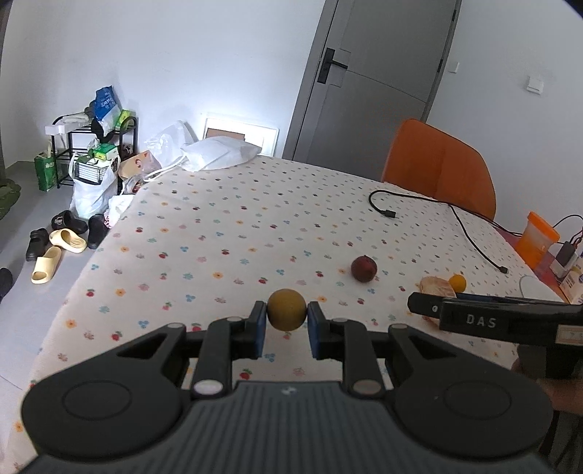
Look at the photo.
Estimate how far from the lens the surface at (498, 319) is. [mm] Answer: 126 mm
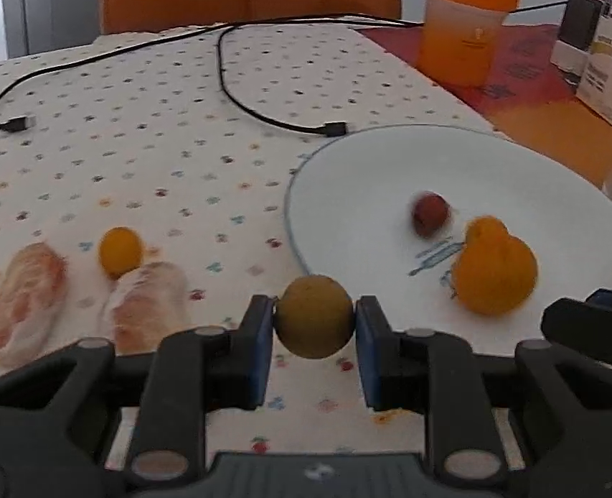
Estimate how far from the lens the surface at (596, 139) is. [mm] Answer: 460 mm
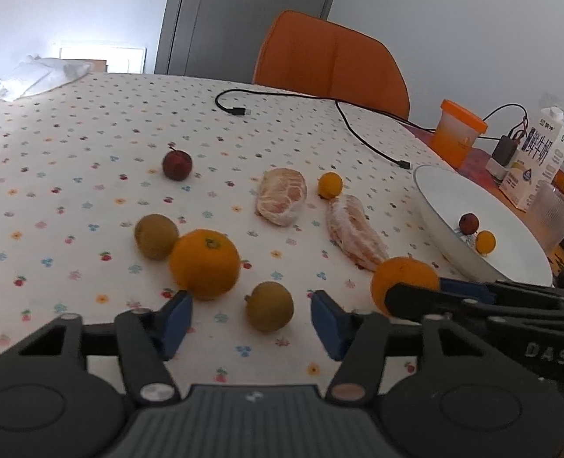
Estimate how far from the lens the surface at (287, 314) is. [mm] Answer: 168 mm
